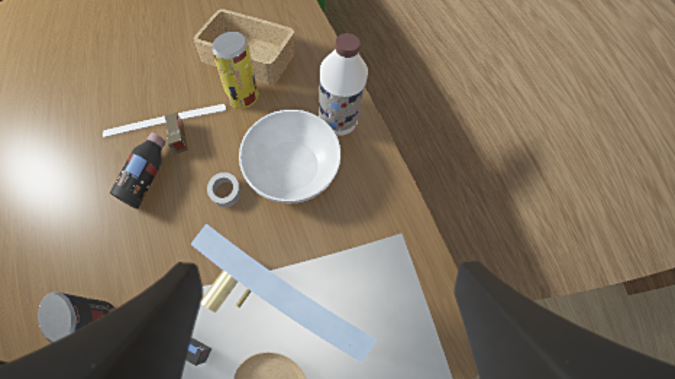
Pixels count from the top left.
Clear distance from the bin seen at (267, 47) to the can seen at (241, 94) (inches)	0.5
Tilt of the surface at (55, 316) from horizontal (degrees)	0
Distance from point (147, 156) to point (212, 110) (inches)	5.5
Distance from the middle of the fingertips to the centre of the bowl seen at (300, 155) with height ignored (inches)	8.5
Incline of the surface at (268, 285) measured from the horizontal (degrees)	0
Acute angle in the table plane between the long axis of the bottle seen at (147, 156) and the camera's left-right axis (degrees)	71
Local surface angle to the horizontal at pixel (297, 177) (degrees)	0
